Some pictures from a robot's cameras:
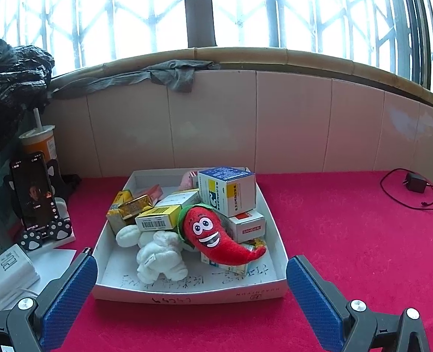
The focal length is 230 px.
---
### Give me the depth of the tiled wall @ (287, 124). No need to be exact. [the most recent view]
53 cm

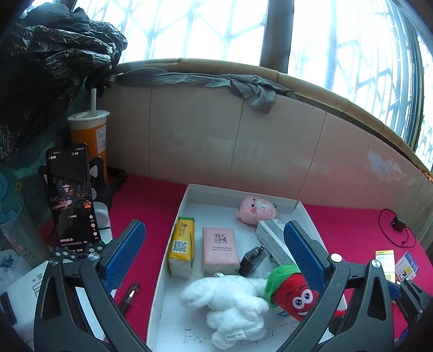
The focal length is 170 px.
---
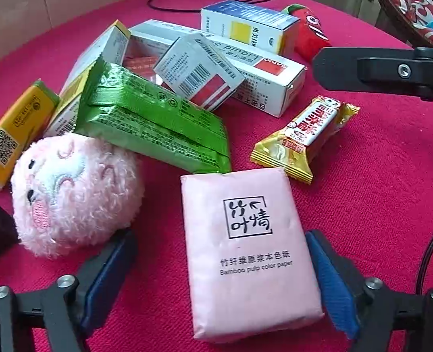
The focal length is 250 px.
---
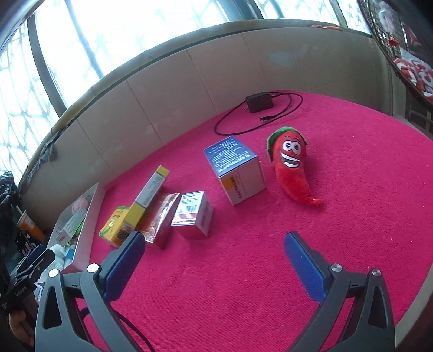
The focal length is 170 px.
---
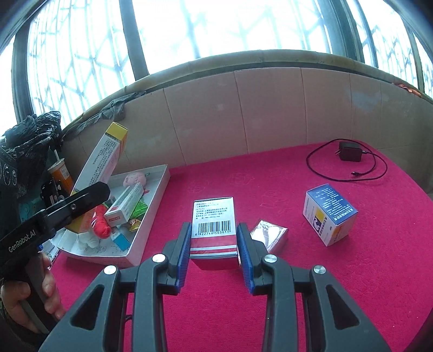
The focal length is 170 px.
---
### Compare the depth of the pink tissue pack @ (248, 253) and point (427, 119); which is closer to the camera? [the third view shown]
The pink tissue pack @ (248, 253)

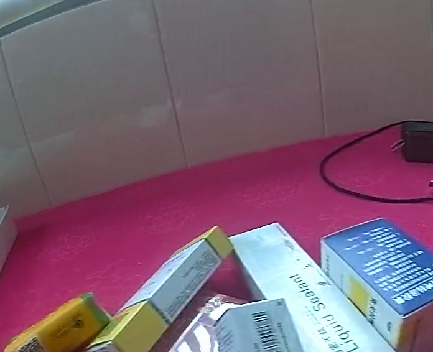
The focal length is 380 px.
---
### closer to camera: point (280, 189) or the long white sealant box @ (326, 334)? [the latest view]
The long white sealant box @ (326, 334)

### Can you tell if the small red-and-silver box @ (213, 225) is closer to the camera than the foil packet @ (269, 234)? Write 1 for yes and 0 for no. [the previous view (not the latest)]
1

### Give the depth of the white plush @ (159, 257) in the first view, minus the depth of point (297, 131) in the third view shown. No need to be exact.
11 cm

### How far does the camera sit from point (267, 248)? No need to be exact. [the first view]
33 cm

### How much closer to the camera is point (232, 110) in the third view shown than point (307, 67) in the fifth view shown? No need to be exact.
16 cm

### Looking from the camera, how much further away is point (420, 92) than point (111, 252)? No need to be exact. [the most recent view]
18 cm

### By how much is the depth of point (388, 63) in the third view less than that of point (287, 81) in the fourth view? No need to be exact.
45 cm

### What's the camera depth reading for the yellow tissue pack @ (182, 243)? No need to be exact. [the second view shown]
19 cm

